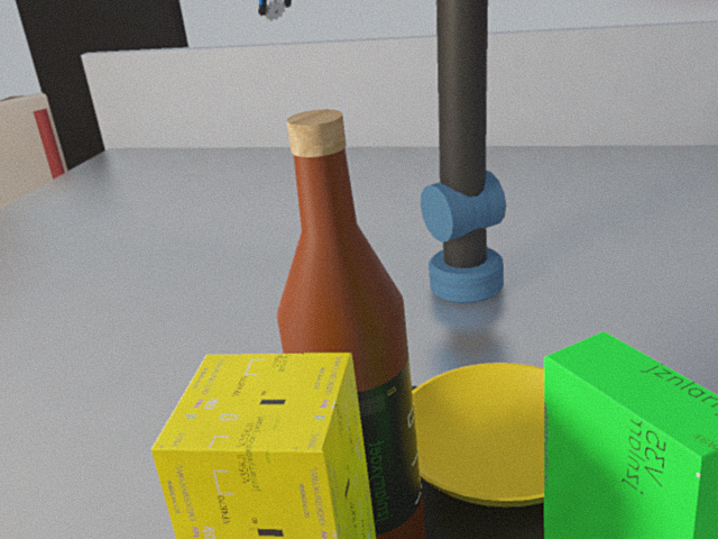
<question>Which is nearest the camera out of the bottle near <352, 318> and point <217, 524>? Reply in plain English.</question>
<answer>Between the bottle near <352, 318> and point <217, 524>, the one closer to the camera is point <217, 524>.</answer>
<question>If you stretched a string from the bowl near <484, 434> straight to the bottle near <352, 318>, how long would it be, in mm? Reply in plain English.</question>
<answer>Taking depth into account, the bowl near <484, 434> and the bottle near <352, 318> are 247 mm apart.</answer>
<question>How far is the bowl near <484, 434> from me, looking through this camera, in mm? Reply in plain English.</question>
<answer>From the viewpoint of this photo, the bowl near <484, 434> is 626 mm away.</answer>
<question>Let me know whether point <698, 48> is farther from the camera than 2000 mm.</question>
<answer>Nope</answer>
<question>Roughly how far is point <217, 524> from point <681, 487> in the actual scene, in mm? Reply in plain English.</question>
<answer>The distance from point <217, 524> to point <681, 487> is 192 mm.</answer>
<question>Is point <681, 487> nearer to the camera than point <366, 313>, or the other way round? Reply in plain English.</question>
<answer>Point <366, 313> and point <681, 487> differ in depth, and the closer of them is point <681, 487>.</answer>
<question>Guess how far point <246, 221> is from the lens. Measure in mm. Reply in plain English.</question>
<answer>Point <246, 221> sits 1111 mm from the camera.</answer>
